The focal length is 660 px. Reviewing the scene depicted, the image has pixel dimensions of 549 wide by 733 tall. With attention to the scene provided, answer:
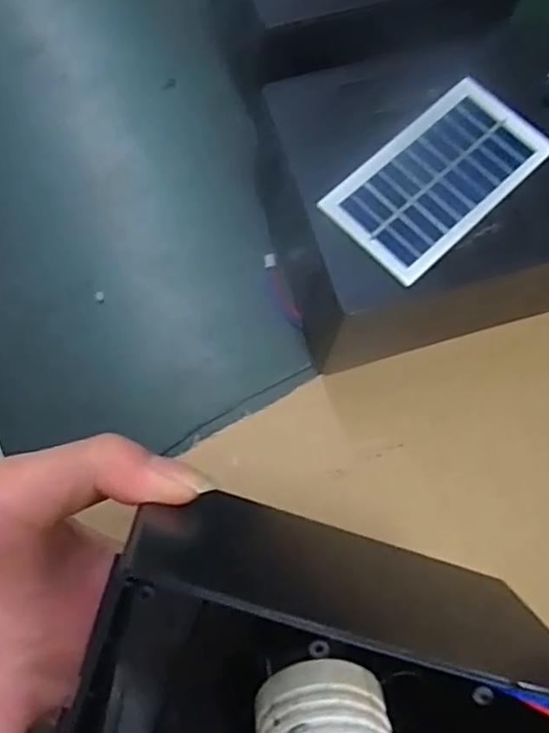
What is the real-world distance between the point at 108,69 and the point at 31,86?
0.144 ft

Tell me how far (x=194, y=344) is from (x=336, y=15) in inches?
6.56

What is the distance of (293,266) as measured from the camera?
0.339 metres

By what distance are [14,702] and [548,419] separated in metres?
0.267

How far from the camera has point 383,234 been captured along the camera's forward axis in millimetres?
267

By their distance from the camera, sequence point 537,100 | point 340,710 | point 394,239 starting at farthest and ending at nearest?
point 537,100
point 394,239
point 340,710

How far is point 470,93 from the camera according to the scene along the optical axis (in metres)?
0.288

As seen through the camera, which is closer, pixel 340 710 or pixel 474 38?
pixel 340 710

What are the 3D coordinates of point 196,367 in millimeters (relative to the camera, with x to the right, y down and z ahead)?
(-39, 1, 331)

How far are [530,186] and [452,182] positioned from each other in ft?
0.112

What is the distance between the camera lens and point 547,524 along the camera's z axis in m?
0.325

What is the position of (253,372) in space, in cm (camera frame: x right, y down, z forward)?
(-1.1, 0.3, 33.2)

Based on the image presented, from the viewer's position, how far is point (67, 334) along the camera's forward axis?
330 millimetres

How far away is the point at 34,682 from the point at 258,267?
0.212 meters

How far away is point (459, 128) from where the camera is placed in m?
0.283

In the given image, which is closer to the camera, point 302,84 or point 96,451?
point 96,451

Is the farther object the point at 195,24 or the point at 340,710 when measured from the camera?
the point at 195,24

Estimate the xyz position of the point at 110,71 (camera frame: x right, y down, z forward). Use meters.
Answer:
(-0.093, -0.167, 0.372)

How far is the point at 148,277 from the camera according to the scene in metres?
0.341

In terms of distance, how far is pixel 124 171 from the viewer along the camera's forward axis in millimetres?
355

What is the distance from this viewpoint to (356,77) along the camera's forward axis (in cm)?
29.0

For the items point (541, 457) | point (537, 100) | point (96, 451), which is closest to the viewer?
point (96, 451)

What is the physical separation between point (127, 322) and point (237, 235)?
0.073 m
